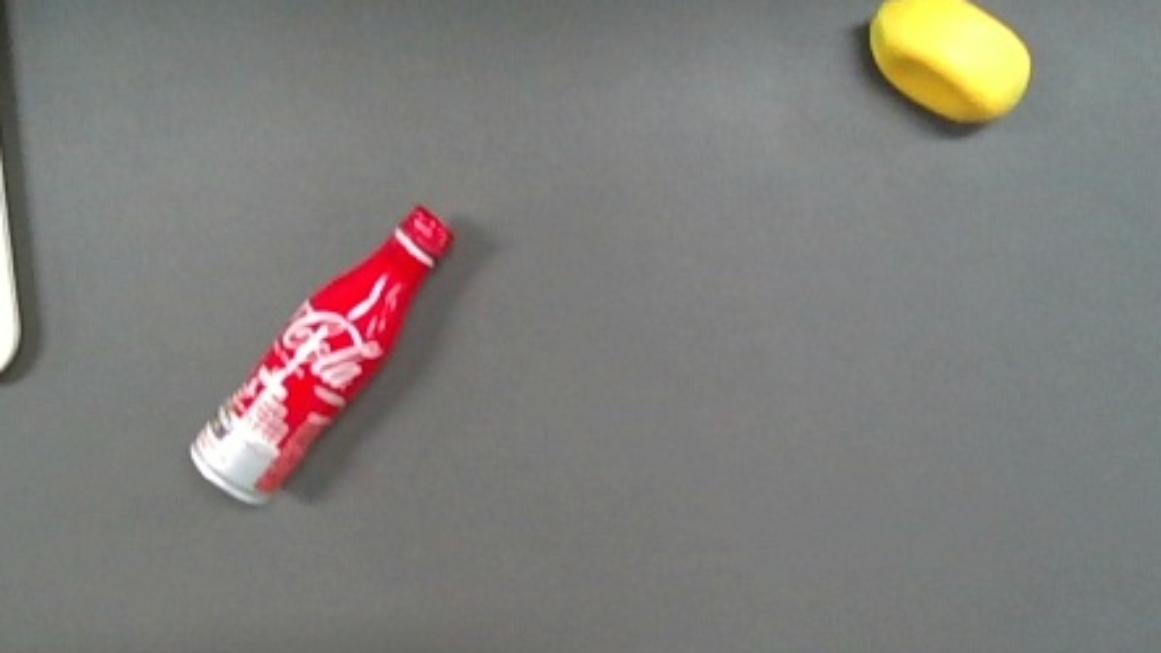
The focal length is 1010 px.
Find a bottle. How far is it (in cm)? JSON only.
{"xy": [334, 342], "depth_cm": 53.4}
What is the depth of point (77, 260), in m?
0.586
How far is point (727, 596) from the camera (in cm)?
58.3
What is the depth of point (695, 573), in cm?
58.3
